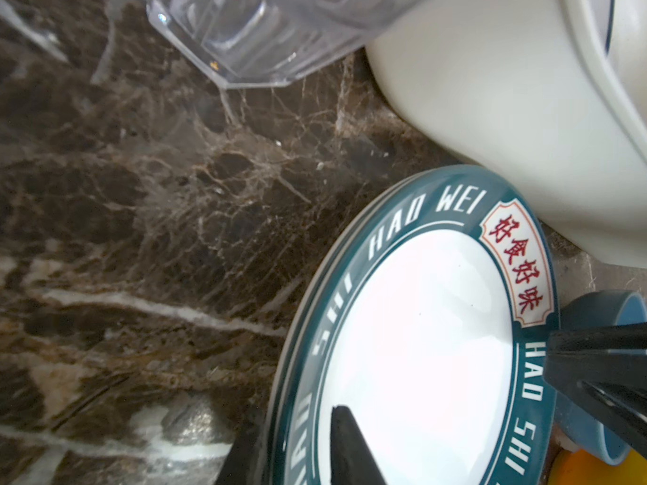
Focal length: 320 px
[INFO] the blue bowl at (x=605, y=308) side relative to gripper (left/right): right
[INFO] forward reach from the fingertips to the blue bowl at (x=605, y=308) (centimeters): 11.4
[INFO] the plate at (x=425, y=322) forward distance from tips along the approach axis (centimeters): 5.9
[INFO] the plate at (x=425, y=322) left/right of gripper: right
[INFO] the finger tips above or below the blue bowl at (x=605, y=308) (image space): below
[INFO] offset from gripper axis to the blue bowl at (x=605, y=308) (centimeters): right: 21.5 and down: 4.6
